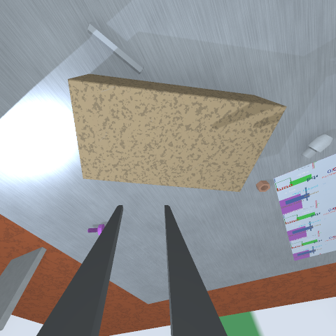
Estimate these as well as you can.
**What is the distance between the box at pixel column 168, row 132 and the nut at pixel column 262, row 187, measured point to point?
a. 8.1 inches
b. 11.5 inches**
a

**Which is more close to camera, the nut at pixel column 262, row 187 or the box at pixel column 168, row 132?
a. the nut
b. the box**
b

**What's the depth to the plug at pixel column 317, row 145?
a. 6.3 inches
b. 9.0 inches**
b

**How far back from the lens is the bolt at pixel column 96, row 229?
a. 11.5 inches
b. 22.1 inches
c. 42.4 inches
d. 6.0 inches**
a

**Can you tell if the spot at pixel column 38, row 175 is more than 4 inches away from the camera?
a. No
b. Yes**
b

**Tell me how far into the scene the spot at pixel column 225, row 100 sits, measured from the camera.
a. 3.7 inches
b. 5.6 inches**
b

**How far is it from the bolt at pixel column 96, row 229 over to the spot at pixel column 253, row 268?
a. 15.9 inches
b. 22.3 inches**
a

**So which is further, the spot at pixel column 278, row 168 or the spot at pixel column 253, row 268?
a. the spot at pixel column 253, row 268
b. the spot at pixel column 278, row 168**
a

